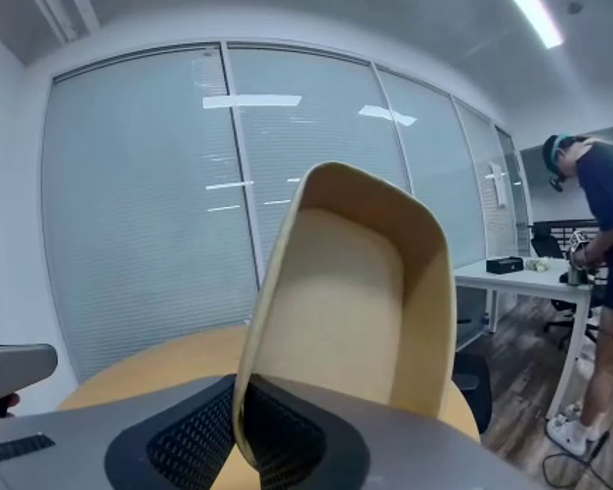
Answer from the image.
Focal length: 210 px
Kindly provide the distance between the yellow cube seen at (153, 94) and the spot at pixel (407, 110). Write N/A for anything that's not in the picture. N/A
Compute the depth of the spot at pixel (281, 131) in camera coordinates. About 106.9 cm.
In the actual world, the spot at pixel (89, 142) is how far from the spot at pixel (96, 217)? About 40.2 cm.
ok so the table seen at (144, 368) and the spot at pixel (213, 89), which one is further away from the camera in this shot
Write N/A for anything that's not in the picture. The spot at pixel (213, 89).
